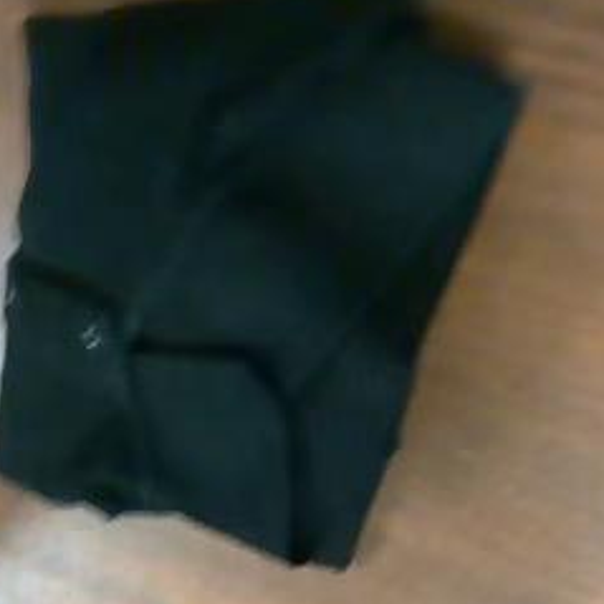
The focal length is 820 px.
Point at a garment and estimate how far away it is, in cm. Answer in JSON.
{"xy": [269, 137], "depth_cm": 27.1}
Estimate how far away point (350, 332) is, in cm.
27.7
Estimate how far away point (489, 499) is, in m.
0.312
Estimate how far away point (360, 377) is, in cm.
27.9
